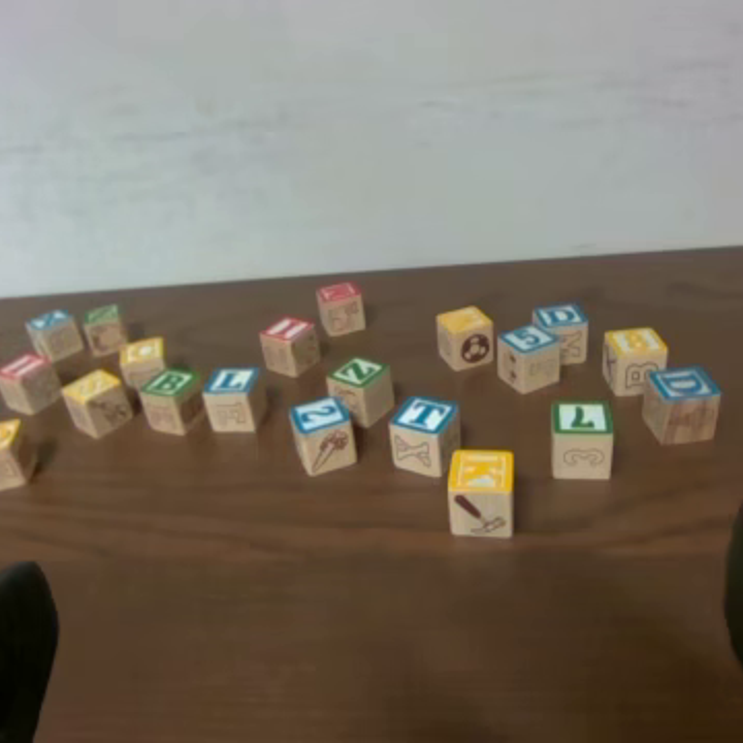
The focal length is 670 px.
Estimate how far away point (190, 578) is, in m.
0.325
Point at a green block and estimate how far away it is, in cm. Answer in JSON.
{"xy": [580, 415], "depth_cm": 34.9}
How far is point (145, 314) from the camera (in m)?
0.602
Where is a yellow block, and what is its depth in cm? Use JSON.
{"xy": [479, 467], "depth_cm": 32.4}
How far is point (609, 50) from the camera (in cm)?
51.0
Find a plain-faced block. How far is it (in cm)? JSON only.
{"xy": [682, 395], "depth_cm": 35.4}
